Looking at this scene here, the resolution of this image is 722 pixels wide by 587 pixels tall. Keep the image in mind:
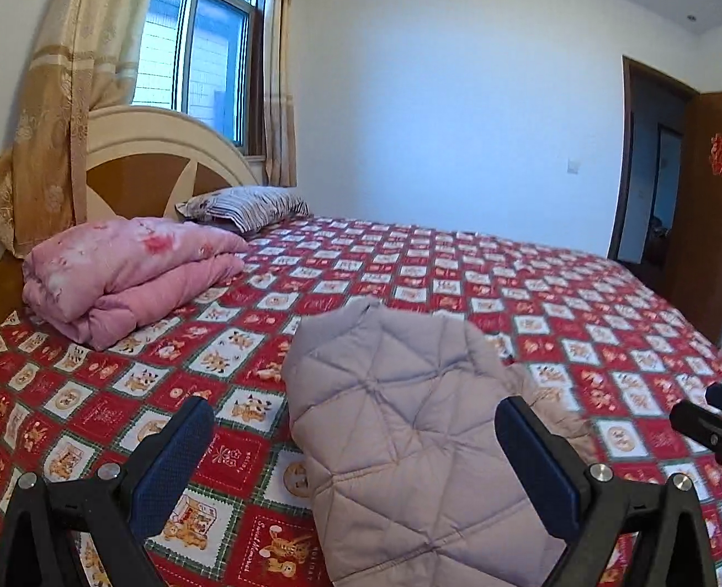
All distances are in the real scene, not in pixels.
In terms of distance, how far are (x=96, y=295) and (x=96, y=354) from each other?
0.113m

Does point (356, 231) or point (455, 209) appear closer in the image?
point (356, 231)

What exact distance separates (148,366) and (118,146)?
0.863m

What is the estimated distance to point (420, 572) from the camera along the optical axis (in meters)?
0.172

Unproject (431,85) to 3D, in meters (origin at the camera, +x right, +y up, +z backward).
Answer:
(0.497, 1.438, -2.001)

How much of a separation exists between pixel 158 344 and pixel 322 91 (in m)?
2.237

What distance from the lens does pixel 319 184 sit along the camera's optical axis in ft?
7.886

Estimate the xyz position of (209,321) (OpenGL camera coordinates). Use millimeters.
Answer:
(-301, -55, -629)

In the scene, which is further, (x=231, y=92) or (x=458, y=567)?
(x=231, y=92)

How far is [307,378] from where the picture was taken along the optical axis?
1.101ft

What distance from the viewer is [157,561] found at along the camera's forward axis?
0.193 m

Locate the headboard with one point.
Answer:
[140,179]

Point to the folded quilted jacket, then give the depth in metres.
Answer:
(416, 461), 0.243 metres

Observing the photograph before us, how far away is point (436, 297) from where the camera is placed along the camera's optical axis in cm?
80.8

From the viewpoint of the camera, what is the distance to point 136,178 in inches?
38.15

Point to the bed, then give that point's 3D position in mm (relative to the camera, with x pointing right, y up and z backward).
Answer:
(543, 301), at (485, -19, -813)

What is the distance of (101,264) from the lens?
0.519 m

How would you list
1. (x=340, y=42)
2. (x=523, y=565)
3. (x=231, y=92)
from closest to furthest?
(x=523, y=565) → (x=231, y=92) → (x=340, y=42)

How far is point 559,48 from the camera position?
1.663 metres

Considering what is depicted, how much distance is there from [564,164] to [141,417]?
2.646m
